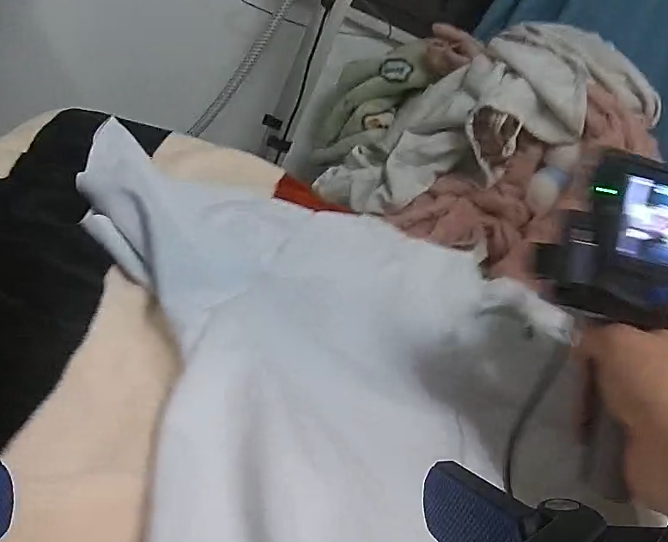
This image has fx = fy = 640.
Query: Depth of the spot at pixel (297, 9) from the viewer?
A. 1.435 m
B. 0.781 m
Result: A
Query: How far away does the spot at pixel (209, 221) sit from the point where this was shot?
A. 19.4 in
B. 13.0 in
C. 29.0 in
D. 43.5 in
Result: A
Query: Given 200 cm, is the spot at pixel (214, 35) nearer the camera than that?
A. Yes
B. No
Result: A
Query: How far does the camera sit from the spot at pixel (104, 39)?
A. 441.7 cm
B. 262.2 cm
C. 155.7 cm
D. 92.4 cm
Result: C
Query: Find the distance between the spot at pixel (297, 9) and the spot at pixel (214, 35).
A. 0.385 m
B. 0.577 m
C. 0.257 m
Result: C
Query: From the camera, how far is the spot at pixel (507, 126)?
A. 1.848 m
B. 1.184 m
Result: B
